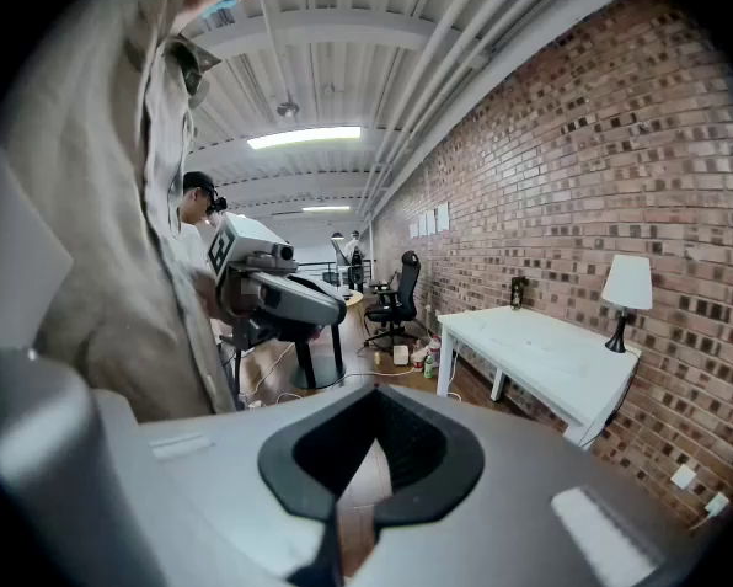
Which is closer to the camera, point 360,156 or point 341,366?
point 341,366

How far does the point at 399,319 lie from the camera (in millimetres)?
2112

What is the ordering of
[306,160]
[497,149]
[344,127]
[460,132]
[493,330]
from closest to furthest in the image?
1. [493,330]
2. [497,149]
3. [460,132]
4. [344,127]
5. [306,160]

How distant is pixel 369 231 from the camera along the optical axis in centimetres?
459.6

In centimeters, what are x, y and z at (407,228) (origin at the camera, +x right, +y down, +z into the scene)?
(79.2, -127.0, 343.9)

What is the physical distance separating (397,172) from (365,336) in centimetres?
280.1

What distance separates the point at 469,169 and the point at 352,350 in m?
2.212

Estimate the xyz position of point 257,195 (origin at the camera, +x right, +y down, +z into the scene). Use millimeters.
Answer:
(-2241, -2011, 3274)

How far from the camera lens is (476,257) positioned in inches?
59.61

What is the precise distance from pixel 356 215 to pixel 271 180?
2129 mm

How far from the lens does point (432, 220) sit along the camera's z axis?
2.326 m

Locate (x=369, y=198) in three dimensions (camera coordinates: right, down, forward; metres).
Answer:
(0.059, -2.267, 4.166)

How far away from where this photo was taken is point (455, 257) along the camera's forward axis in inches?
73.83

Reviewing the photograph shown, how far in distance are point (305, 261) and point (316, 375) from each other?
3520 mm

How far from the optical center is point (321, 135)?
1961 mm

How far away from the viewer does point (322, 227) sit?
14.794 ft

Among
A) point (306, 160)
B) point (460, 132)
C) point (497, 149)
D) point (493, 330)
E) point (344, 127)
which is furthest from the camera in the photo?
point (306, 160)

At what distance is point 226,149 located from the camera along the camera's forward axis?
1979 mm

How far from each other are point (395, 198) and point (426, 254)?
212.5 cm

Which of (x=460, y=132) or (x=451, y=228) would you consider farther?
(x=451, y=228)

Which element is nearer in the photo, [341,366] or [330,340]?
[341,366]

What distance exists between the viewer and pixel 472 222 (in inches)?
58.16

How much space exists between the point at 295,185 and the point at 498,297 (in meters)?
3.929
